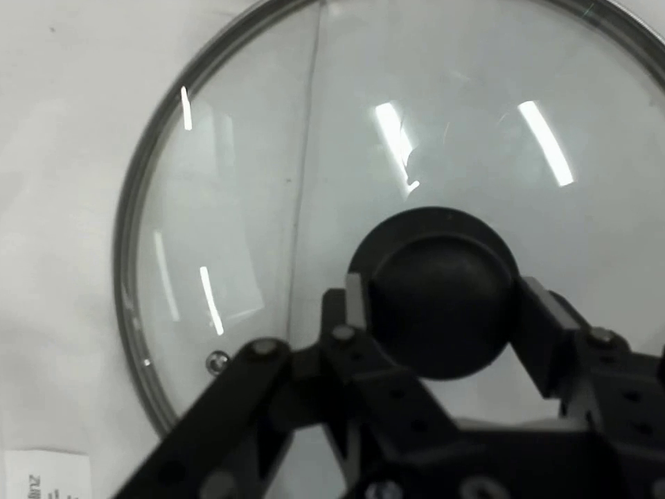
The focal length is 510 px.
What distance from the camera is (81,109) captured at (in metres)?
0.21

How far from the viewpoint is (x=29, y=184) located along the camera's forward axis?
21.4cm

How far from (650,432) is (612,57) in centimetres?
15.2

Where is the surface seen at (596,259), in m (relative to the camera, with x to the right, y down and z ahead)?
(0.103, 0.004, 0.197)

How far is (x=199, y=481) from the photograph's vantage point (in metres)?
0.08

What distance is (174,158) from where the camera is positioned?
20.8 centimetres

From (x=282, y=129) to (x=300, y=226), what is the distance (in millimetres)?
39

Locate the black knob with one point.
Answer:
(442,305)

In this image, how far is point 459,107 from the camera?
19.6 cm

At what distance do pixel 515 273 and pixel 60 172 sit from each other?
0.18m

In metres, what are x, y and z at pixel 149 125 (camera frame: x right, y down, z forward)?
(-0.073, -0.049, 0.204)

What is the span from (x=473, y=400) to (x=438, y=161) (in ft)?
0.33

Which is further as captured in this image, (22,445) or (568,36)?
(22,445)

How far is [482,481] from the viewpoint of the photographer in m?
0.07

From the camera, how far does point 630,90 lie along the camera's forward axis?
188mm

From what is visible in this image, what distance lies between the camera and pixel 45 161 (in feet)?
0.70

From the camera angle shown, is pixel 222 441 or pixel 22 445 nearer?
pixel 222 441
